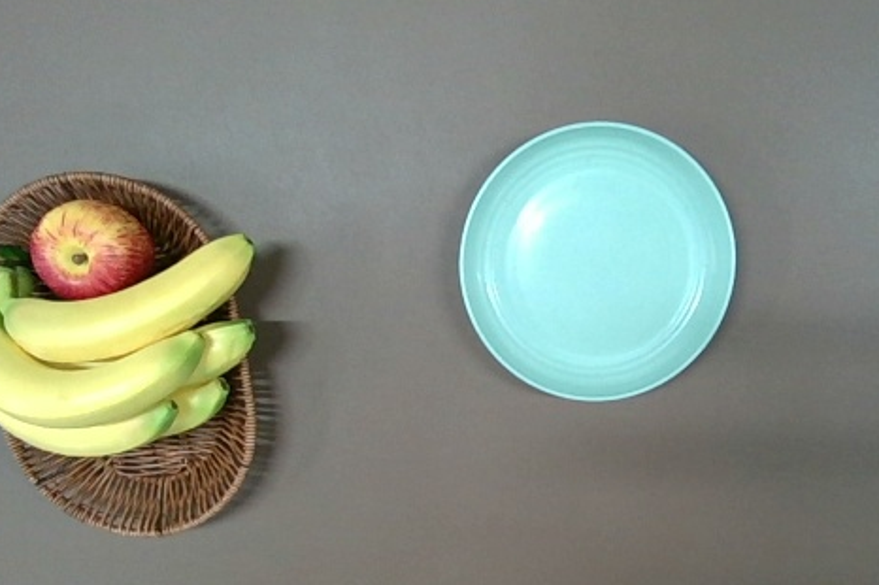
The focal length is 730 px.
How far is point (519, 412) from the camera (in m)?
0.58
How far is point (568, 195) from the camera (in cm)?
53.6
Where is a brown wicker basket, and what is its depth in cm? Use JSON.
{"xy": [163, 487], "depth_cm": 59.4}
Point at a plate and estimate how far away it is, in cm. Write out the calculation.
Pixel: (598, 236)
Edges: (597, 123), (597, 401)
Span in pixels = 401 - 123 = 278 px
Physical span ≈ 19.9 cm
Distance = focal length * physical span / span in pixels = 730 * 19.9 / 278 = 52.3 cm
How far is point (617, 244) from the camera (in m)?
0.54
